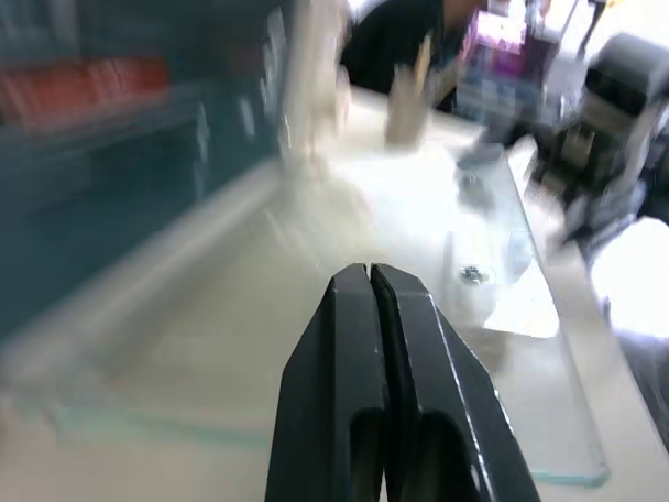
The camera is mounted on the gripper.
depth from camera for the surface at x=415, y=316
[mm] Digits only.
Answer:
71
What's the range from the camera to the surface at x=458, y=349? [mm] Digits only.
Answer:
68
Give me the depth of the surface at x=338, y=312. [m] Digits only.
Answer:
0.071
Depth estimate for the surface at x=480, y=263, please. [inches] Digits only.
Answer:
13.2
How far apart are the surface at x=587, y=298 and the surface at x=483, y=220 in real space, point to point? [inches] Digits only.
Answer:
4.5
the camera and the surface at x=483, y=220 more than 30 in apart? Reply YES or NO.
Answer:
NO
